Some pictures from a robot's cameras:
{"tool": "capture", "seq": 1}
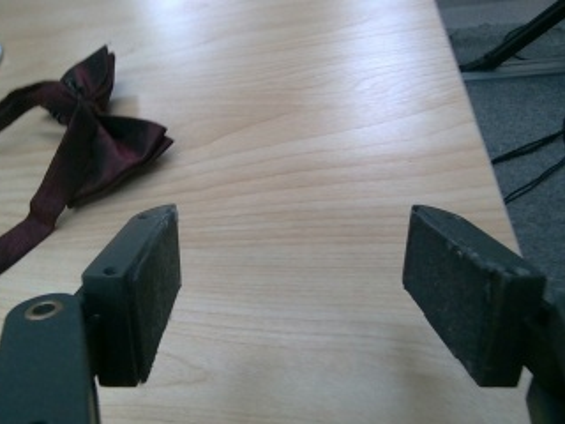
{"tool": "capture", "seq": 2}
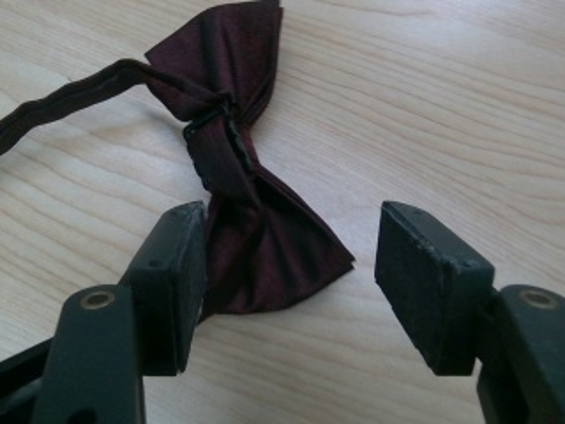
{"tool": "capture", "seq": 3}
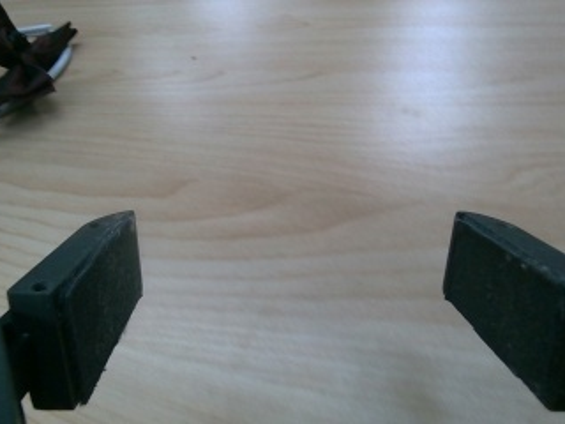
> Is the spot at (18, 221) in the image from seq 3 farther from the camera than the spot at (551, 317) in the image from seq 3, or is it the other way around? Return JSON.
{"estimate": "spot at (18, 221) in the image from seq 3"}
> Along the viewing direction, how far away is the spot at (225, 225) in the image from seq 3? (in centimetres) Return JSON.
{"estimate_cm": 17.3}
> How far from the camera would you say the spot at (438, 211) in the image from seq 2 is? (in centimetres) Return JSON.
{"estimate_cm": 15.6}
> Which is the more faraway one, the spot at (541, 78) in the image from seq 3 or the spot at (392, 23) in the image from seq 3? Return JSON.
{"estimate": "spot at (392, 23) in the image from seq 3"}
